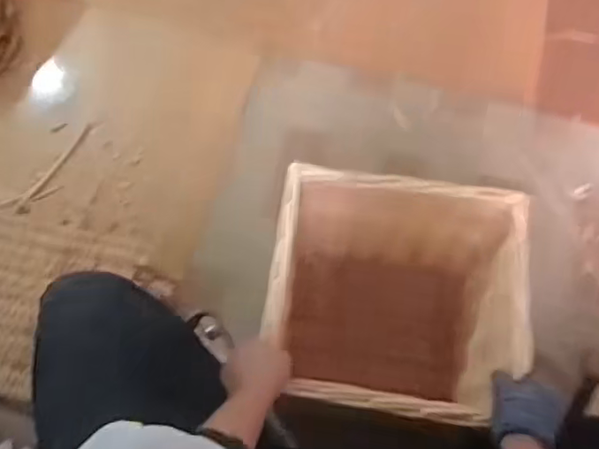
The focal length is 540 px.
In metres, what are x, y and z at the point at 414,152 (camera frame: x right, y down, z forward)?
(0.245, -0.153, 1.154)

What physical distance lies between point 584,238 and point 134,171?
0.872m

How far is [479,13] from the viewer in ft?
3.519

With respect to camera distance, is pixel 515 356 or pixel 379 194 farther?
pixel 379 194

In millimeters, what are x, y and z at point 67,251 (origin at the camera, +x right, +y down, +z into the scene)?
(-394, 46, 924)

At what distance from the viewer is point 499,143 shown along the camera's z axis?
1.079m

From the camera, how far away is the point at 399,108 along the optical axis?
1.154m

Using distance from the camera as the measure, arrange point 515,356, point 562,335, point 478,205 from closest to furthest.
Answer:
point 515,356, point 478,205, point 562,335

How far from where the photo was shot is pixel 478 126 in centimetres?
109.0

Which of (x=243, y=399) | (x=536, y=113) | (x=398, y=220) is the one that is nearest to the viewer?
(x=243, y=399)

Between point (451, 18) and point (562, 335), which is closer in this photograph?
point (562, 335)

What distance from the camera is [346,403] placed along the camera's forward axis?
614 millimetres

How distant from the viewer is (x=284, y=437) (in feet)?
2.688

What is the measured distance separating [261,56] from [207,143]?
0.227 metres

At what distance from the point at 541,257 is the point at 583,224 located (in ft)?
0.338

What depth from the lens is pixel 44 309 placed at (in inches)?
20.08

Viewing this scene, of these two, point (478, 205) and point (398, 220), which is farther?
point (398, 220)

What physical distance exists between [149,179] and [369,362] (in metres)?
0.542

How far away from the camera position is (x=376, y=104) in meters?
1.168

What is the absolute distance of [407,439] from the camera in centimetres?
78.3

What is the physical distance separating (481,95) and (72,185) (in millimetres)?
821

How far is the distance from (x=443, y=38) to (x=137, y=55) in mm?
634

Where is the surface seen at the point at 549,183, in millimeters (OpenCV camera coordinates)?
(484, -79, 1050)
